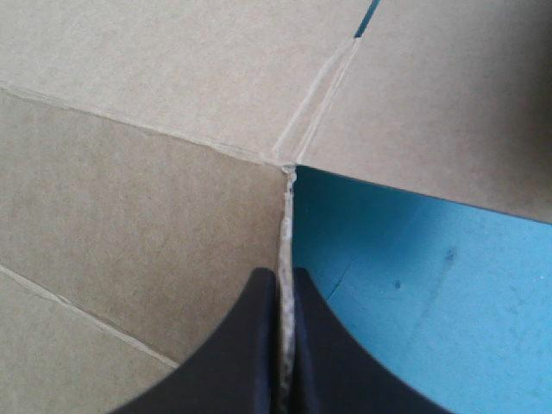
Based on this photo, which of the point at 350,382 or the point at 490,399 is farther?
the point at 490,399

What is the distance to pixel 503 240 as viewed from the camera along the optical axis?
0.259m

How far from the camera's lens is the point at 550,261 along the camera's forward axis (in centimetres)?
25.3

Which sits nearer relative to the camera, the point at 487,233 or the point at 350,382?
the point at 350,382

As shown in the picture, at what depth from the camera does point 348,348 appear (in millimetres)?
80

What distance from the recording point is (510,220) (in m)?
0.261

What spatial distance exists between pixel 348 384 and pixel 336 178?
0.718 ft

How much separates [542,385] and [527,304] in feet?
0.144

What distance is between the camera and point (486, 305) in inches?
9.87

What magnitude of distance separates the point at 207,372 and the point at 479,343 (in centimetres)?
22.5

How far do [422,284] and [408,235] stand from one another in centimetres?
3.0

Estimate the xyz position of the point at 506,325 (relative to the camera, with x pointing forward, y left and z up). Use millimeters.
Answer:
(247, -133, -80)

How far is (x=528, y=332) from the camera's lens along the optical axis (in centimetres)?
24.5

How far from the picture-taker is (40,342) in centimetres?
27.6

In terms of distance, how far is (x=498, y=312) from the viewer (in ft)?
0.817

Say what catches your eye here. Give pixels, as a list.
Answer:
- board panel [155,197]

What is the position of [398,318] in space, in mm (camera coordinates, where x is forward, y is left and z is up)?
(255, -73, -78)
